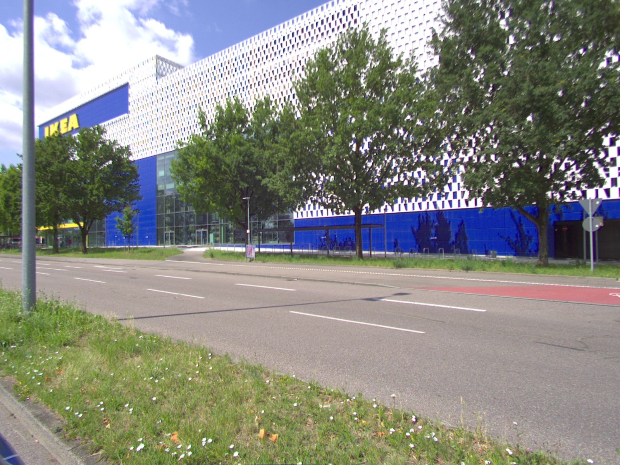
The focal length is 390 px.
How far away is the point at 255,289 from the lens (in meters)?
13.4

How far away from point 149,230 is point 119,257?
31.0 m

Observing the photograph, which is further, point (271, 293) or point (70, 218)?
point (70, 218)

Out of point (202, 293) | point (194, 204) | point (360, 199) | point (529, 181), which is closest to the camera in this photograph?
point (202, 293)

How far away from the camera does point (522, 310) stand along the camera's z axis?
9.56 meters

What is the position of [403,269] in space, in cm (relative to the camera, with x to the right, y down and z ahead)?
(492, 193, 2081)

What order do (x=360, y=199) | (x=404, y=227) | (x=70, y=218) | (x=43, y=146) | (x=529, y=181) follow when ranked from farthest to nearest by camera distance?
1. (x=43, y=146)
2. (x=70, y=218)
3. (x=404, y=227)
4. (x=360, y=199)
5. (x=529, y=181)

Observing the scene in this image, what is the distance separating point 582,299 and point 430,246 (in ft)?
89.3

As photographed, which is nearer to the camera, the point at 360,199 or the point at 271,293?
the point at 271,293

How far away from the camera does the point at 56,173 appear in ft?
130

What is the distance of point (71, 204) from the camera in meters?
40.1

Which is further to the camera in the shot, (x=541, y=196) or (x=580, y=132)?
(x=541, y=196)

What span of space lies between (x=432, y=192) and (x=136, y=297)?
19892 millimetres

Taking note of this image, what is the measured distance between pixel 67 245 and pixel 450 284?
66466mm

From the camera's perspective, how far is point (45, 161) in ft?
130

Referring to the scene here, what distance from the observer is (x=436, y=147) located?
22771mm

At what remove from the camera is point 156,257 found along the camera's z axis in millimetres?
34502

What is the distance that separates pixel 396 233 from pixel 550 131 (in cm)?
2279

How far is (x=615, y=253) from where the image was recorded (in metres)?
37.4

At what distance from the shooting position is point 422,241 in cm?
3875

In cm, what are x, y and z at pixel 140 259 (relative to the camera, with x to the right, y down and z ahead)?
(-1523, 237, 3388)

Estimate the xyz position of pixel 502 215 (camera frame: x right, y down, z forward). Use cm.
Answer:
(1678, -144, 3496)

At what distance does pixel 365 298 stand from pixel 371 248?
102 feet
